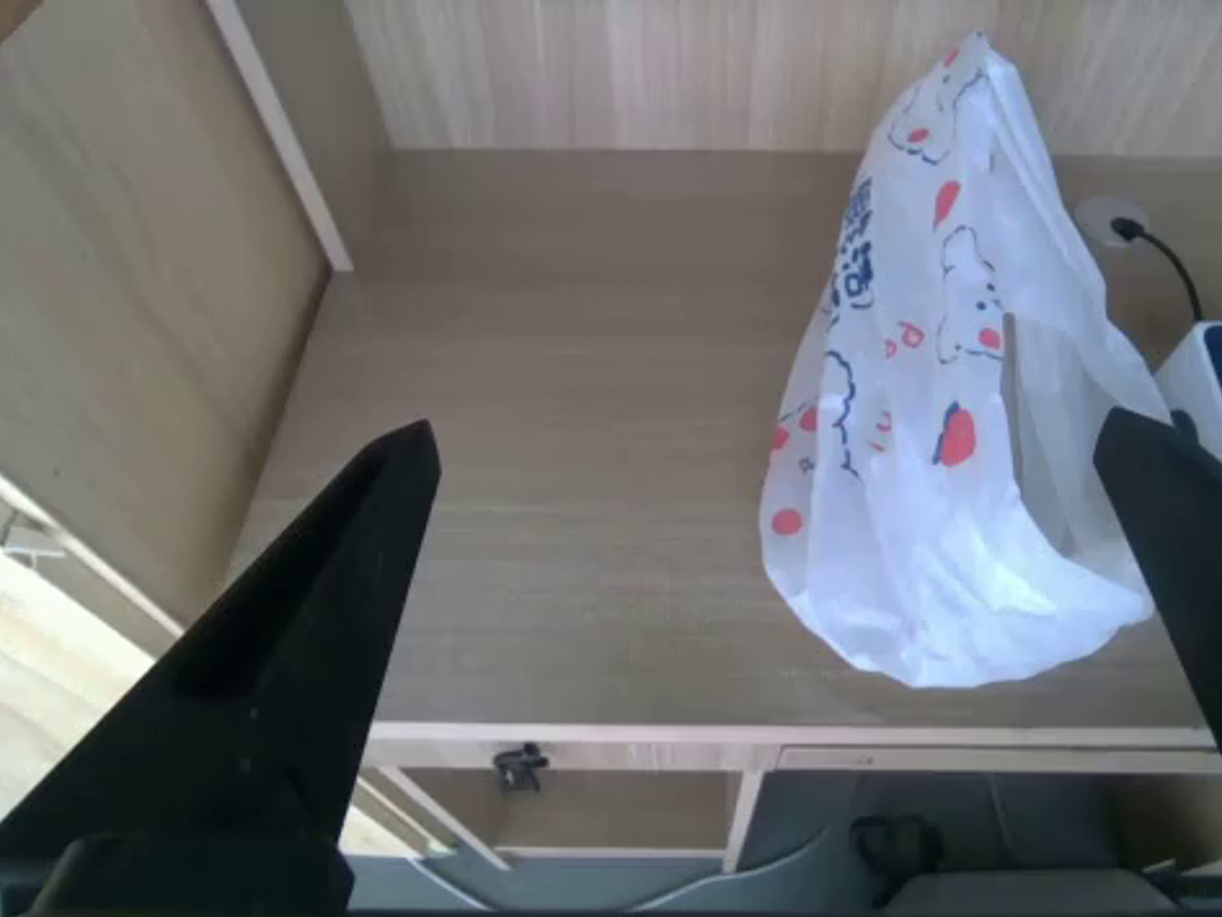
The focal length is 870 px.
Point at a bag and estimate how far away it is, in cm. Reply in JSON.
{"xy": [957, 572], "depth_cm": 38.3}
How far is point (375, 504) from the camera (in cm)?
10.6
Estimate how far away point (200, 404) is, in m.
0.492
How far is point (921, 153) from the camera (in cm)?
48.5
